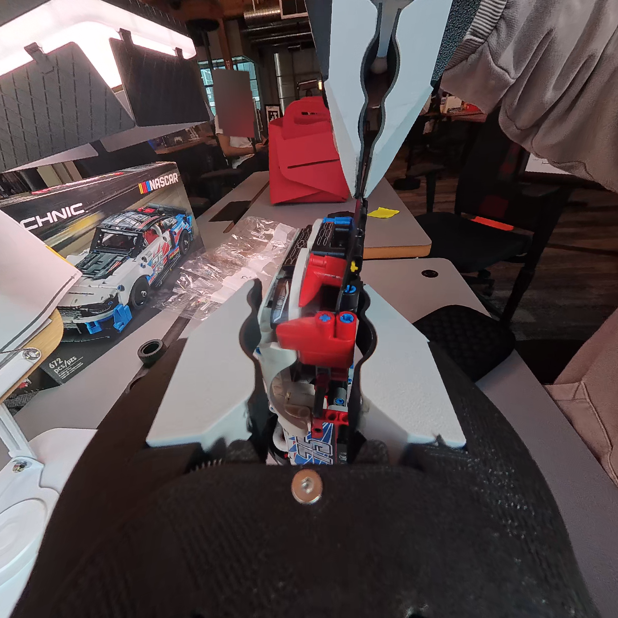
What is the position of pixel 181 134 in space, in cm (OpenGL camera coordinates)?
(-143.9, 196.8, -291.6)

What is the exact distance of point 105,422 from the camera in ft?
0.213

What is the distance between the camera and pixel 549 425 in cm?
31.1

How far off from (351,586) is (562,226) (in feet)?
10.774

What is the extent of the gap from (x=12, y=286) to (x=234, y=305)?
305mm

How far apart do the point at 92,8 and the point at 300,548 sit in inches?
16.09

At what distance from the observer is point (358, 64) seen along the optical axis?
0.143 meters

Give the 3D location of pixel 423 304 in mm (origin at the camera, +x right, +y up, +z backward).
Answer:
(225, 9, -509)

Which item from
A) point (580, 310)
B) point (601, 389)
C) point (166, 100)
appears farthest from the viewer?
point (580, 310)

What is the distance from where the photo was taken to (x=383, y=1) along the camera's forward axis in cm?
14.9

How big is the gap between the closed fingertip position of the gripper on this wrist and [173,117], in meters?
0.344

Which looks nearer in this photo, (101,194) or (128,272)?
(101,194)

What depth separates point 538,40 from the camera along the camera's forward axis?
195 mm

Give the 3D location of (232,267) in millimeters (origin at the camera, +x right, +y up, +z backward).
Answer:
(-177, 95, -600)

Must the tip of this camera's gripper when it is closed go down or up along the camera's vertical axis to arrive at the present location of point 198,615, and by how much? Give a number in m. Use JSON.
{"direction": "down", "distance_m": 0.058}

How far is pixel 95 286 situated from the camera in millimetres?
439

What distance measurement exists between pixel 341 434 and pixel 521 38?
0.315 meters

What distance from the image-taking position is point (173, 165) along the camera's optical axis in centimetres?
53.0

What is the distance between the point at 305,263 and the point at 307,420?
8.3cm

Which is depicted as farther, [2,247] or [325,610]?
[2,247]

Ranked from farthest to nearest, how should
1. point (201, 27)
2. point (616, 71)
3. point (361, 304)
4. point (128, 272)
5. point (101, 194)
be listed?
point (201, 27), point (128, 272), point (101, 194), point (616, 71), point (361, 304)

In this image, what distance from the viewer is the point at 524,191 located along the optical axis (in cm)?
94.3

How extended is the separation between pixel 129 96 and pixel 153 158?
1.215m

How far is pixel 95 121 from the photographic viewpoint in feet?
0.929

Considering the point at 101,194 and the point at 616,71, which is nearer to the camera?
the point at 616,71

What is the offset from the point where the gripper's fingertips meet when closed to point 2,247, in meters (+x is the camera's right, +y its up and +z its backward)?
(-0.345, 0.055, -0.139)

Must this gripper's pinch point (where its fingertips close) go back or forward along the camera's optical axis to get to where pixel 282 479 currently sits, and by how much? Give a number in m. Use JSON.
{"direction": "back", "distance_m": 0.102}
